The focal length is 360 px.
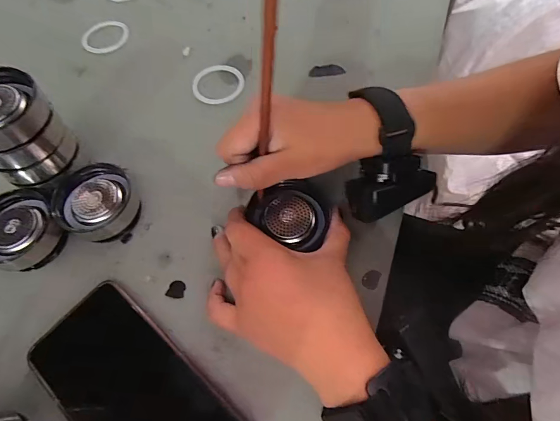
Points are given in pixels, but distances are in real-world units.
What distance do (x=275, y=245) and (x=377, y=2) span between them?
37.5 cm

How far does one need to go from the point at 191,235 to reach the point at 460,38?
1.706 feet

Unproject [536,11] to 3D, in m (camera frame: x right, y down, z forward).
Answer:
(0.346, -0.268, 0.485)

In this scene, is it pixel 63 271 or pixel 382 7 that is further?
pixel 382 7

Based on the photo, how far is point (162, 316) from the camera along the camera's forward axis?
276 millimetres

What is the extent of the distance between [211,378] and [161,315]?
62 millimetres

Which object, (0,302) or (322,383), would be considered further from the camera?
(0,302)

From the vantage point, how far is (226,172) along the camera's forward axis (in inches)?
9.68

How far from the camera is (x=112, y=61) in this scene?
0.423m

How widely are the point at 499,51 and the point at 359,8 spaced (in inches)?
9.02

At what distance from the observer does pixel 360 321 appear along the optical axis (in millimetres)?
221

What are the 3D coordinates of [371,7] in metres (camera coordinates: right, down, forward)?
(0.112, -0.249, 0.441)

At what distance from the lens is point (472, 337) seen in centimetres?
27.7

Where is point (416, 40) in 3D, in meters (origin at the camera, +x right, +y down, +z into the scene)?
(0.156, -0.194, 0.412)

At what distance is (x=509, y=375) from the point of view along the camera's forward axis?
0.244 meters

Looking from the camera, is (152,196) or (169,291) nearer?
(169,291)

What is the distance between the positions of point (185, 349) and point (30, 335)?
0.402 ft

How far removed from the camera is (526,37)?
0.488 metres

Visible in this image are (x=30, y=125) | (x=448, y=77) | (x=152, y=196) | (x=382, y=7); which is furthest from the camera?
(x=448, y=77)

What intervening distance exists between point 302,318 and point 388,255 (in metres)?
0.106

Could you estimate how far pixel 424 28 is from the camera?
422 millimetres

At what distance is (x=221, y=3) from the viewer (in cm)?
45.4

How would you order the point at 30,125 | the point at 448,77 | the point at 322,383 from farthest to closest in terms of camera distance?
the point at 448,77 > the point at 30,125 > the point at 322,383
